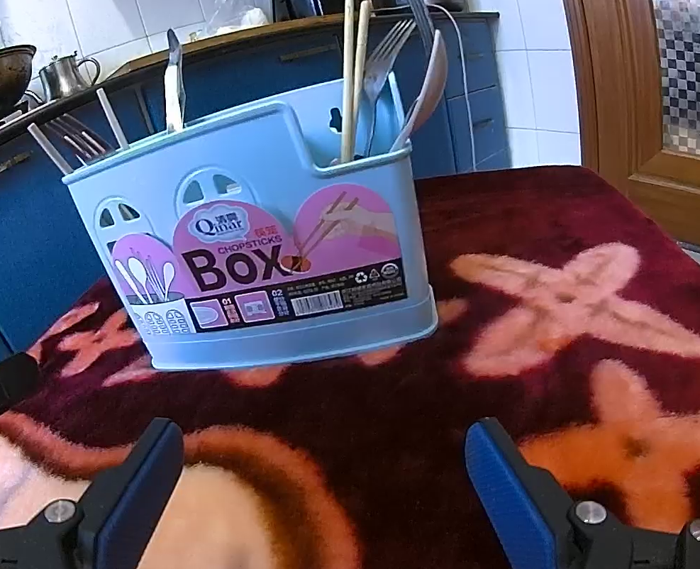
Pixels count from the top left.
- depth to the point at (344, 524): 0.141 m
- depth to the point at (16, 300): 0.535 m
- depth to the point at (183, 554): 0.136 m
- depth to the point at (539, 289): 0.250 m
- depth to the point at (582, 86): 1.196 m
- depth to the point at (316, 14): 1.014 m
